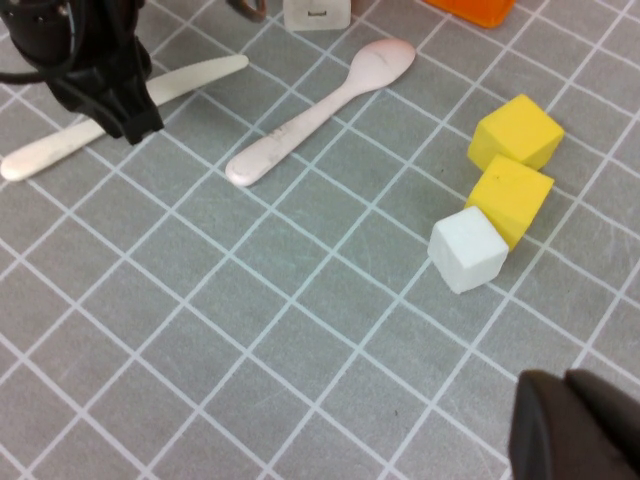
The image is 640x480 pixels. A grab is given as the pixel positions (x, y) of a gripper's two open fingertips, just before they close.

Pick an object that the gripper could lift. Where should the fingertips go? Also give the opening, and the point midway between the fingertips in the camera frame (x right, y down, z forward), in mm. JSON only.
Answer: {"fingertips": [[422, 216], [506, 299]], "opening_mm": 69, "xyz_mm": [85, 2, 358]}

